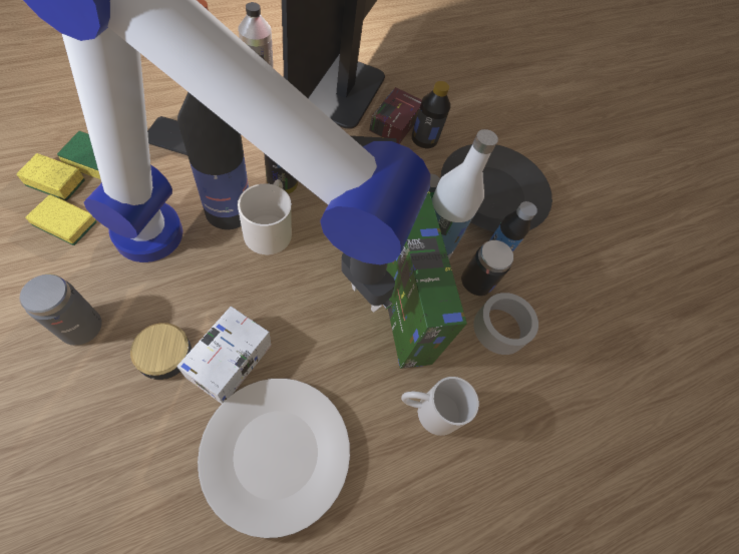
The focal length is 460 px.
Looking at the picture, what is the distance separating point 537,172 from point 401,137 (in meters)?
0.31

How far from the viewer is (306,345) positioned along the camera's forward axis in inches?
30.42

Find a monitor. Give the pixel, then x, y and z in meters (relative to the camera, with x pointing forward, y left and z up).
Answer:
[326,34], at (0.849, 0.081, 0.453)

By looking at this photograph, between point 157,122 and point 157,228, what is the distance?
0.986 feet

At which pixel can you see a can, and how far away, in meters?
(159, 351), 0.699 meters

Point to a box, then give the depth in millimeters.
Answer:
(424,295), 637 millimeters

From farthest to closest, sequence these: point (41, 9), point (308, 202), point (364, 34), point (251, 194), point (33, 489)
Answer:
point (364, 34) → point (308, 202) → point (251, 194) → point (33, 489) → point (41, 9)

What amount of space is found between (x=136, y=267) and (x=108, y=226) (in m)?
0.09

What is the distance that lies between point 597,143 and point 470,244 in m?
0.47

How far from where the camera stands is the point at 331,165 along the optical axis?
0.44 metres

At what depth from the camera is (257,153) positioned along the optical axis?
3.128 feet

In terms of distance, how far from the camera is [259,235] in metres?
0.79

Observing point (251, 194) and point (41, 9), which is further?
point (251, 194)

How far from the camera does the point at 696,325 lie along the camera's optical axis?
0.90 metres

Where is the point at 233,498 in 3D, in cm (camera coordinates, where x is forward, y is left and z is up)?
(64.1, 19.2, -31.1)

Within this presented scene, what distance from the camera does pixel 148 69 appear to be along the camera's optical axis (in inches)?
40.37

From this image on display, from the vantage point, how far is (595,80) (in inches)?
48.39

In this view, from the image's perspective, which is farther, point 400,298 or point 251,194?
point 251,194

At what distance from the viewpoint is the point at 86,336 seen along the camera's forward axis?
0.70 meters

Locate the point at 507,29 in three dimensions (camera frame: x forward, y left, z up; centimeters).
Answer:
(128.7, -38.6, 69.4)
